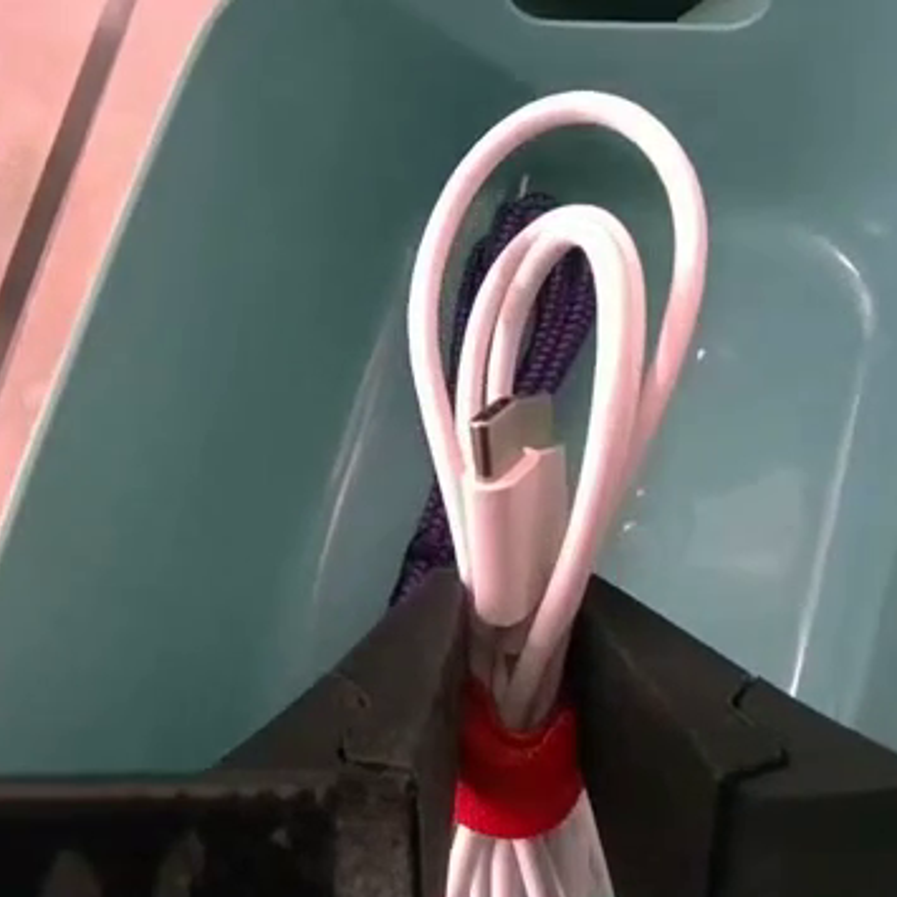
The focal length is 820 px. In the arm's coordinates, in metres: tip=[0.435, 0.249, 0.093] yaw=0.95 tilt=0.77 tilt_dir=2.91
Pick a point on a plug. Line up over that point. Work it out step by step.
Plug: pixel (511, 468)
Spot straight below the gripper: (517, 607)
Gap right in the image ≈ 0.007 m
Gap up in the image ≈ 0.011 m
Image right, in the arm's axes = (cos(yaw), sin(yaw)) = (cos(0.95), sin(0.95)) = (0.582, 0.813)
Image up, in the arm's axes = (-sin(yaw), cos(yaw)) = (-0.813, 0.582)
Move = gap right × image right + gap up × image up = 0.007 × (0.582, 0.813) + 0.011 × (-0.813, 0.582) = (-0.005, 0.012) m
New position = tip + move = (0.435, 0.249) + (-0.005, 0.012) = (0.430, 0.261) m
Length of the move = √((-0.005)² + 0.012²) = 0.013 m
Already lined up (within 0.02 m)? 0.013 < 0.02, so yes
